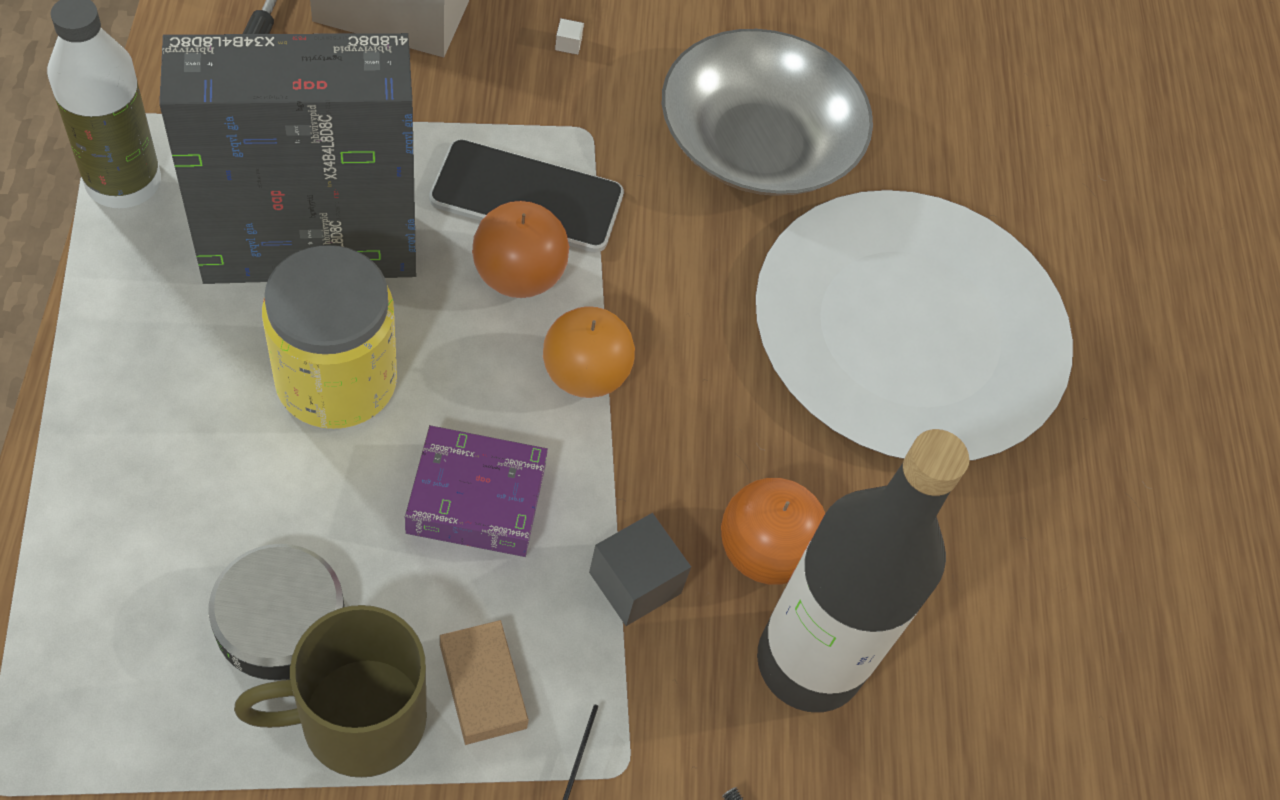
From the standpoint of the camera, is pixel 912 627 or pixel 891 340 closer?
pixel 912 627

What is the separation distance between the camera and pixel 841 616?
2.793 ft

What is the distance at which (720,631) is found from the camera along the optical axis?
100.8cm

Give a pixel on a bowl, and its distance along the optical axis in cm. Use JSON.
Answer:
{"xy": [766, 111], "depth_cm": 124.7}

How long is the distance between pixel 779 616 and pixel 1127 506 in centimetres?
32.6

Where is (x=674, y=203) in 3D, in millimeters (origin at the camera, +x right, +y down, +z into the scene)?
(28, -160, 1190)

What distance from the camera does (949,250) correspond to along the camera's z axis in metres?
1.190

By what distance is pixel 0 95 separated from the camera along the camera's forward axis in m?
2.189

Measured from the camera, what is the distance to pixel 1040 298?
1.170 m

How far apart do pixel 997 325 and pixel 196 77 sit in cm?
63.0

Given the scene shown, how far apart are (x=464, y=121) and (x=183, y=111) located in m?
0.315

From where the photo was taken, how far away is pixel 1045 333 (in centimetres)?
115.4

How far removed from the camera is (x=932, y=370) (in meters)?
1.133

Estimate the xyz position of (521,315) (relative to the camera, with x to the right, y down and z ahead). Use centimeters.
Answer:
(-9.1, -6.5, 111.7)

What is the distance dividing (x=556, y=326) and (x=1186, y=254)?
553 millimetres

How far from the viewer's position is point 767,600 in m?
1.024

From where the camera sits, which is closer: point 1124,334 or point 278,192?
point 278,192

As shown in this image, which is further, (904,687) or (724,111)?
(724,111)
